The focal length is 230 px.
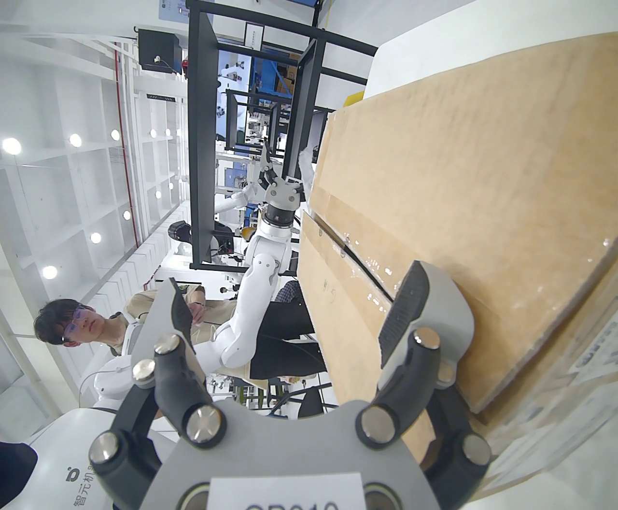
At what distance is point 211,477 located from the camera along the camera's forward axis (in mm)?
47

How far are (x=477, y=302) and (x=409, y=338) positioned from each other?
34mm

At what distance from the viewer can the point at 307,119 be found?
704mm

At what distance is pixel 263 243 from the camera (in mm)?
525

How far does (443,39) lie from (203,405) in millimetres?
505

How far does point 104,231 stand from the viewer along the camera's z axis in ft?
14.71

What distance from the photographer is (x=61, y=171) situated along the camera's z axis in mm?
3470

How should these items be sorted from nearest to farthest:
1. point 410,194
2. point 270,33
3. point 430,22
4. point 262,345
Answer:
1. point 410,194
2. point 430,22
3. point 262,345
4. point 270,33

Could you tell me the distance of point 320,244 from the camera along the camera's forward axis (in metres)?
0.27

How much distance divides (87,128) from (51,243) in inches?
81.64

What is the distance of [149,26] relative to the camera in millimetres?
2406

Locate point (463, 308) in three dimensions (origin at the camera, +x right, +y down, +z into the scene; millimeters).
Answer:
(54, 19, 78)

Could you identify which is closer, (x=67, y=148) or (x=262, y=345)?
(x=262, y=345)

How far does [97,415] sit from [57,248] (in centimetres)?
480.5

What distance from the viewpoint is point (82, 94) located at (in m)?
3.55

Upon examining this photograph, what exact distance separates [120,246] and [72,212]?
129.7 cm

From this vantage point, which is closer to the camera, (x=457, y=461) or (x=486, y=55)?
(x=457, y=461)

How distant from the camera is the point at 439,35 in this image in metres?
0.33

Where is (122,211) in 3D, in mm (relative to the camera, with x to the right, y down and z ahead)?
(-3971, -882, 4929)

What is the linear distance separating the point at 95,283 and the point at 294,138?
5.28 metres

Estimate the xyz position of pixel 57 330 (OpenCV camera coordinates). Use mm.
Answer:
(-949, 297, 832)

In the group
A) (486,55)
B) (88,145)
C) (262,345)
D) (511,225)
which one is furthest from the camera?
(88,145)

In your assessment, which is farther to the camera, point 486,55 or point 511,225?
point 486,55
